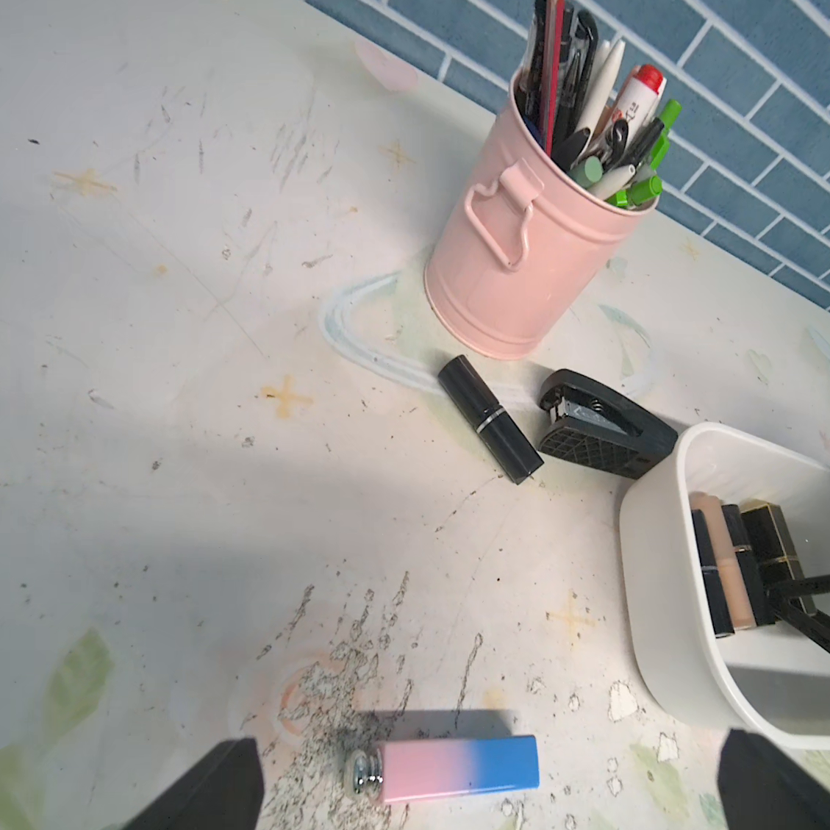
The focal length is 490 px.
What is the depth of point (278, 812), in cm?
18.1
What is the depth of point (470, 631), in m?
0.24
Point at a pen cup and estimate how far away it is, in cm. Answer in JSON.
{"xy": [531, 235], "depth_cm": 24.9}
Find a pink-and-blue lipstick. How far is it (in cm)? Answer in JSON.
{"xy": [418, 768], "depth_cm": 19.2}
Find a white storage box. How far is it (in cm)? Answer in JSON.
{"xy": [761, 679], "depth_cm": 32.1}
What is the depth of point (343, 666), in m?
0.21
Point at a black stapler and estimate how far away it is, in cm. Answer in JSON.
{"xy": [604, 434], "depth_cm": 30.1}
